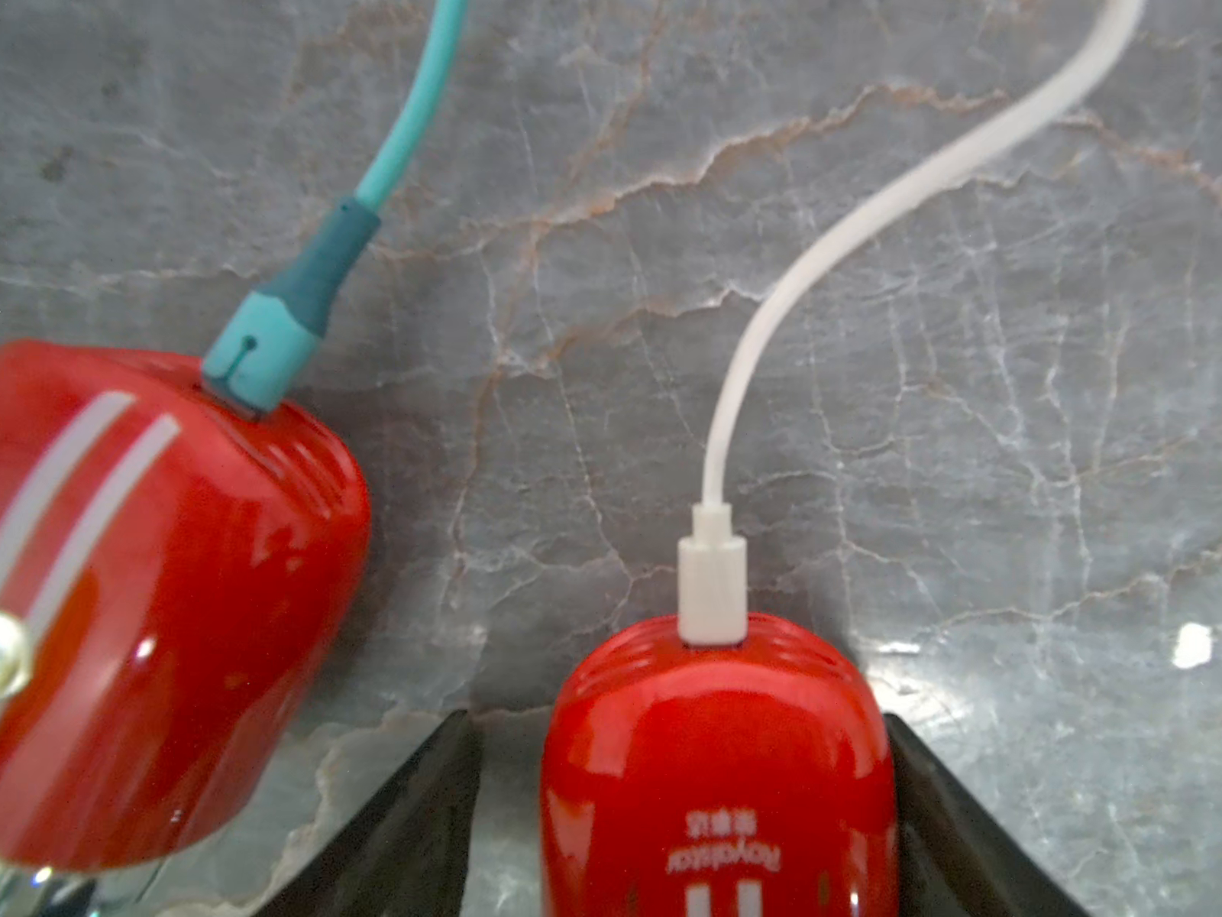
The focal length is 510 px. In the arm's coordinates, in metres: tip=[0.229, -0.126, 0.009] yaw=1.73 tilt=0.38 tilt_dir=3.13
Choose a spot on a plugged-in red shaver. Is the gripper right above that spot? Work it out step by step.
Plugged-in red shaver: pixel (716, 778)
Spot straight below the gripper: (676, 743)
Offset right in the image ≈ 0.002 m
Offset up in the image ≈ 0.015 m (measured in the arm's xy plane; from this camera angle, the point appears below the landing spot)
Image right, in the arm's axes = (cos(yaw), sin(yaw)) = (cos(1.73), sin(1.73)) = (-0.159, 0.987)
Image up, in the arm's axes = (-sin(yaw), cos(yaw)) = (-0.987, -0.159)
Move = offset right × image right + offset up × image up = 0.002 × (-0.159, 0.987) + 0.015 × (-0.987, -0.159) = (-0.015, 0.000) m
New position = tip + move = (0.229, -0.126) + (-0.015, 0.000) = (0.214, -0.126) m
Distance to move = √((-0.015)² + 0.000²) = 0.015 m
Lined up (within 0.02 m)? 0.015 < 0.02, so yes
